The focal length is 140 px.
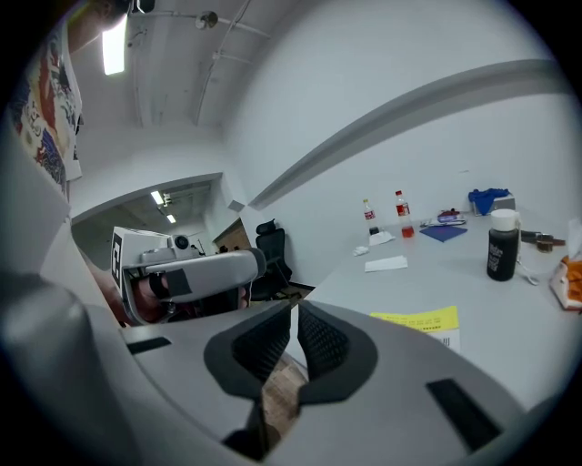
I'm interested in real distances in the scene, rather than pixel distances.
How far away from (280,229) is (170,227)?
5.240 m

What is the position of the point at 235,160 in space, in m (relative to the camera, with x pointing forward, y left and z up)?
(1.969, 0.917, 1.204)

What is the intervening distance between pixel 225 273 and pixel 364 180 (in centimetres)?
113.9

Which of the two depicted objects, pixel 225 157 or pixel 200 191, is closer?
pixel 225 157

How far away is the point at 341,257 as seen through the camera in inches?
53.33

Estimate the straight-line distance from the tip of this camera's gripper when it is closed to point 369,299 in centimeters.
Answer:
35.8

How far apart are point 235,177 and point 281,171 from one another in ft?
3.702

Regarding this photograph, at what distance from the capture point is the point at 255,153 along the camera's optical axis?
5.102ft

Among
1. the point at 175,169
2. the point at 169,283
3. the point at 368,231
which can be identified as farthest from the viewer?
the point at 175,169

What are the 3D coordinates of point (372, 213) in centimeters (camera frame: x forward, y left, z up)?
(81.1, -51.7, 14.2)

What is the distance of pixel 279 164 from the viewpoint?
132.4cm

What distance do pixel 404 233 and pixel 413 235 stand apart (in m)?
0.052

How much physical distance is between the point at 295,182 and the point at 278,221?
2.108 ft

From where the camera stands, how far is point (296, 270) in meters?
2.008

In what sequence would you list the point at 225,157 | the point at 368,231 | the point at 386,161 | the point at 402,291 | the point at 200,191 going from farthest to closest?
the point at 200,191 → the point at 225,157 → the point at 368,231 → the point at 386,161 → the point at 402,291

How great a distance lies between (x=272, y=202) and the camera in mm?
1877

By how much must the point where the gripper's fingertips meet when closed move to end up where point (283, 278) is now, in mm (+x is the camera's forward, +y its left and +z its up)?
(1381, 91, -428)

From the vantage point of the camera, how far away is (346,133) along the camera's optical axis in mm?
840

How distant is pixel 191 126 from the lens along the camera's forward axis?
5.484 feet

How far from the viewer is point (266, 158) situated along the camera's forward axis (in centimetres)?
143.3

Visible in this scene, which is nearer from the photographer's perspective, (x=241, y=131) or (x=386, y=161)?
(x=386, y=161)

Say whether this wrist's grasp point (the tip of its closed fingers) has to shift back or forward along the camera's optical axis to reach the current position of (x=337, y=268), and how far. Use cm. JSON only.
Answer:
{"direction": "forward", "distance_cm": 51.4}

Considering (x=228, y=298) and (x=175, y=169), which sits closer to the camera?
(x=228, y=298)

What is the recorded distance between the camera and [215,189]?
3.414 meters

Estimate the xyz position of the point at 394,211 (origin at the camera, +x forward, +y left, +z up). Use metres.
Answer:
(0.861, -0.740, 0.174)

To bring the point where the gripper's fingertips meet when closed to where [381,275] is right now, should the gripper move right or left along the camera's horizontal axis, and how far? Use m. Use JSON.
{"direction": "right", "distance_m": 0.323}

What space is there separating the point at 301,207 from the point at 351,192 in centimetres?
60.4
